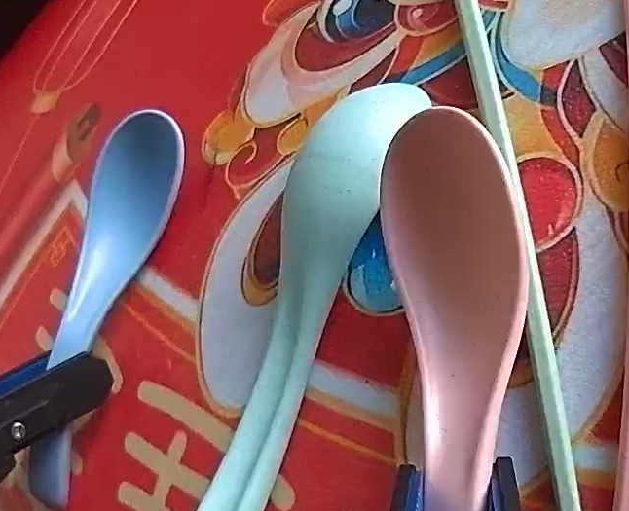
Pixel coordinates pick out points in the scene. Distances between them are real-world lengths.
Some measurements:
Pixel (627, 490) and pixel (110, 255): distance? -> 0.183 metres.
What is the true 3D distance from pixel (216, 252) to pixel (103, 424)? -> 0.074 metres.
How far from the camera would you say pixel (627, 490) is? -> 0.101 metres.
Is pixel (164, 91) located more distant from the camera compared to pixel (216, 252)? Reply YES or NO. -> YES.
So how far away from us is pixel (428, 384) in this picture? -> 0.122 metres.
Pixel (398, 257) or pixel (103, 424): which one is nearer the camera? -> Pixel (398, 257).
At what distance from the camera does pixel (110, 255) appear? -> 0.213 metres.
